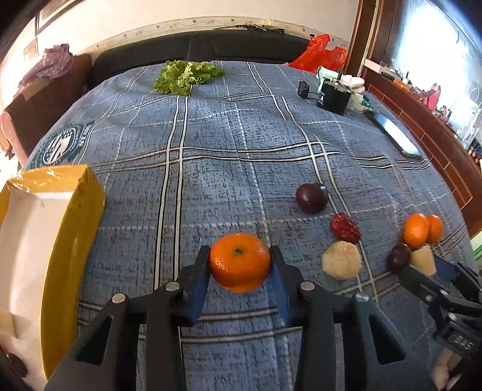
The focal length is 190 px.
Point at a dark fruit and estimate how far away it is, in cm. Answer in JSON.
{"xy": [312, 196], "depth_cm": 14.4}
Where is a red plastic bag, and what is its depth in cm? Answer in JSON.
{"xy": [315, 56], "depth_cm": 74.8}
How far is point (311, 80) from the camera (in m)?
0.39
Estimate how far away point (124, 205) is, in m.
0.14
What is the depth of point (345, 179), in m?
0.18
